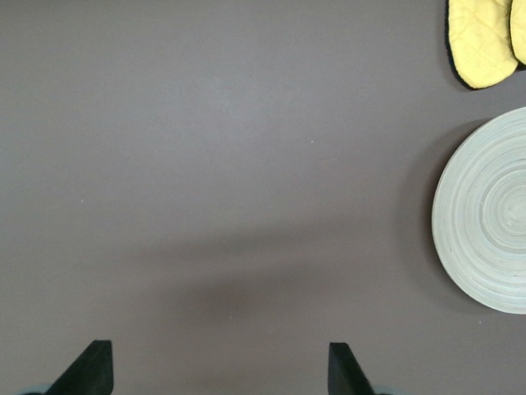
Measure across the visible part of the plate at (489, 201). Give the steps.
Actual span ≈ 26.3 cm
Edge pixels: (488, 123), (488, 305)
Apparent span = 305 - 123 = 182 px
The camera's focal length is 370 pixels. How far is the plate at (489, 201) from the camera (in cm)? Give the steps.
Depth = focal length · actual span / apparent span = 370 · 26.3 / 182 = 53.5 cm
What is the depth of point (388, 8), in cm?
49.9
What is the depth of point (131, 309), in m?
0.549
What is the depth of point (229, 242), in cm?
53.7
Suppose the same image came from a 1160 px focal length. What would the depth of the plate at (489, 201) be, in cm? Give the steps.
Depth = focal length · actual span / apparent span = 1160 · 26.3 / 182 = 167.6 cm
